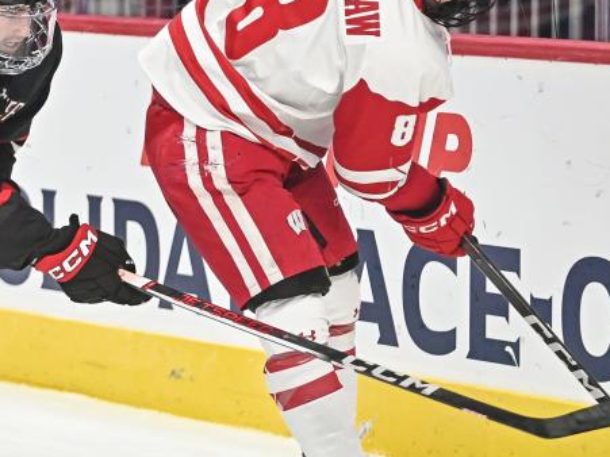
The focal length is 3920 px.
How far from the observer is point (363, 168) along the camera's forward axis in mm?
7129

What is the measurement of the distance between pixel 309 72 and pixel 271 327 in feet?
1.67

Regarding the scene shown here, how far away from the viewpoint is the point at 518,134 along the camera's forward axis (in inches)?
350

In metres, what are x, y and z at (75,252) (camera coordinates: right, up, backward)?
(-0.42, -0.04, -7.08)

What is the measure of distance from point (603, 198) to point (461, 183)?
611mm

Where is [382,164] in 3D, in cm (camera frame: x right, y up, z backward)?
(14, 12, -712)

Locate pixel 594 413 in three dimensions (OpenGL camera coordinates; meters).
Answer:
(0.56, -0.36, -7.59)

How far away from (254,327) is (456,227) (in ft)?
1.93

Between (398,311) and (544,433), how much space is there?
181 centimetres

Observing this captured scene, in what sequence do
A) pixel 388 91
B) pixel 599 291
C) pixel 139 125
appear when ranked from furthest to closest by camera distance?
pixel 139 125
pixel 599 291
pixel 388 91

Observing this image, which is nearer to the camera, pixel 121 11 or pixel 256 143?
pixel 256 143

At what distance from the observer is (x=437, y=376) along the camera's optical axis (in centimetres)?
916

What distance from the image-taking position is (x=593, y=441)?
8.61m

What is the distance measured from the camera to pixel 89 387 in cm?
1055

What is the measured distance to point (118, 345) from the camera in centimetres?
1041

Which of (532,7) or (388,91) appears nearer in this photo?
(388,91)

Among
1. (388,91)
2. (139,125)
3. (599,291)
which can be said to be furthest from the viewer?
(139,125)

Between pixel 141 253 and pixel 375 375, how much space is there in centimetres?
300

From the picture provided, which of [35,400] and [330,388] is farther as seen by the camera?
[35,400]

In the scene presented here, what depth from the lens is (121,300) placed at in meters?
7.28

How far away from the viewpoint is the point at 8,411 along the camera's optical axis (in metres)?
10.2

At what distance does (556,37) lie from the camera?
9.11m

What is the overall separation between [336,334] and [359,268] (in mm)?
1444
